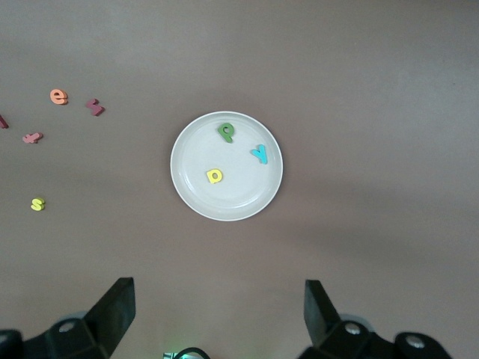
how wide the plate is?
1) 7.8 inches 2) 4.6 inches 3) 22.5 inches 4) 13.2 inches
1
